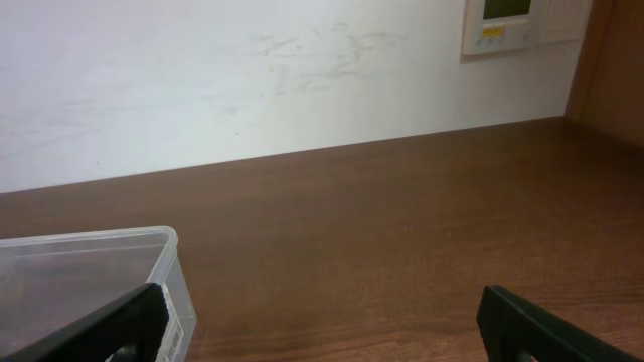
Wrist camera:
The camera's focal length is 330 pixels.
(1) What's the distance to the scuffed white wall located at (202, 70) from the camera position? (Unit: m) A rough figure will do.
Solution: Maybe 0.56 m.
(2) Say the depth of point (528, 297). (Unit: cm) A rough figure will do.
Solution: Looks like 29 cm.
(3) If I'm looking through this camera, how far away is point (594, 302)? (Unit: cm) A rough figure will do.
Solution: I'd estimate 28 cm.
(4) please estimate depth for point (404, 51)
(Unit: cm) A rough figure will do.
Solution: The depth is 57 cm.
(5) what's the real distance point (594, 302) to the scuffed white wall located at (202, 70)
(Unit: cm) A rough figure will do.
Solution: Somewhere around 59 cm.
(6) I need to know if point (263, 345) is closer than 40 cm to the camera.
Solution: Yes.
